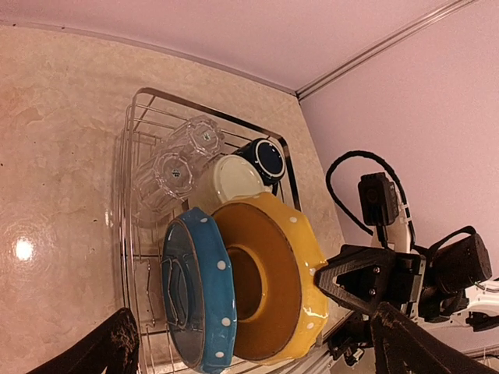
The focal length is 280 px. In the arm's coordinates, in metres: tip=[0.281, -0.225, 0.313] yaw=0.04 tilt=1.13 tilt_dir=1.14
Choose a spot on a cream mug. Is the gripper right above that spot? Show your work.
Cream mug: pixel (231, 177)
Where the gripper would land: (91, 310)
Error right in the image ≈ 0.141 m
Error up in the image ≈ 0.200 m
Image right, in the arm's axes = (cos(yaw), sin(yaw)) = (cos(0.04), sin(0.04)) = (0.999, 0.040)
Image up, in the arm's axes = (-sin(yaw), cos(yaw)) = (-0.040, 0.999)
Move = error right × image right + error up × image up = 0.141 × (0.999, 0.040) + 0.200 × (-0.040, 0.999) = (0.133, 0.205) m
Target = tip + move = (0.281, -0.225) + (0.133, 0.205) = (0.414, -0.020) m
Length of the move = √(0.133² + 0.205²) = 0.244 m
Lined up (within 0.02 m)? 0.244 ≥ 0.02, so no
